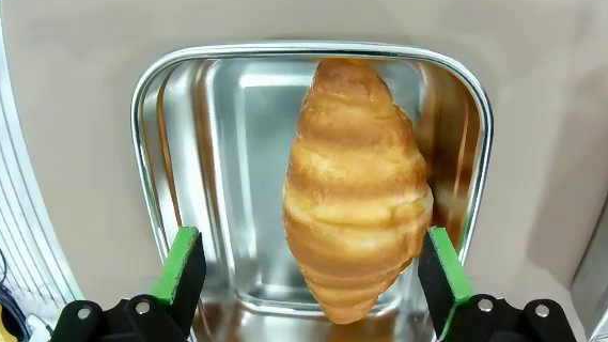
Question: Looking at the picture, what's the actual width of the bread?
(A) 13 mm
(B) 22 mm
(C) 37 mm
(D) 64 mm
Answer: D

